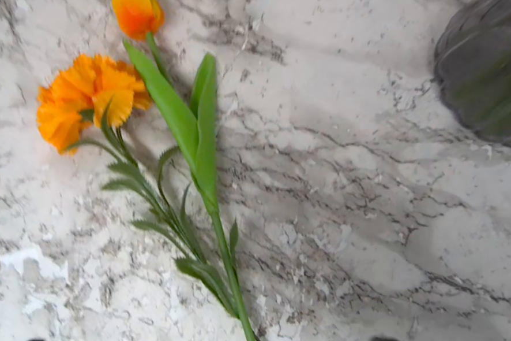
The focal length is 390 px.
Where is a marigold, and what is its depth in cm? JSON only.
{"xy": [100, 83], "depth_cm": 23.8}
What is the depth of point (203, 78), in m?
0.27
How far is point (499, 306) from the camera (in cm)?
24.3
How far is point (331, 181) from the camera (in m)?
0.26
